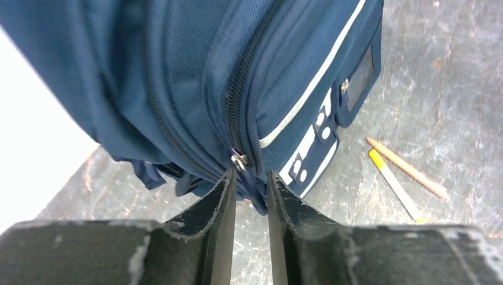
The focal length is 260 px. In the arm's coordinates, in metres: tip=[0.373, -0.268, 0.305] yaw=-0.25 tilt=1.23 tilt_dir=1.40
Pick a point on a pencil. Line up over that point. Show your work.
Pencil: at (439, 190)
Going straight down, the gripper lands at: (257, 180)
Gap right in the picture: about 0.215 m
Gap up in the picture: about 0.025 m, ignoring height (the point only appears below the landing spot because of the viewpoint)
Picture right, in the arm's axes = (cos(yaw), sin(yaw)) = (cos(-0.25), sin(-0.25)) = (0.969, -0.247)
Picture up, in the arm's axes = (-sin(yaw), cos(yaw)) = (0.247, 0.969)
Move = gap right * picture right + gap up * picture up = 0.215 * (0.969, -0.247) + 0.025 * (0.247, 0.969) = (0.215, -0.029) m
New position = tip + move = (0.373, -0.268) + (0.215, -0.029) = (0.588, -0.297) m
Length of the move = sqrt(0.215^2 + (-0.029)^2) = 0.217 m
Lined up before moving (within 0.02 m)? 0.217 >= 0.02, so no
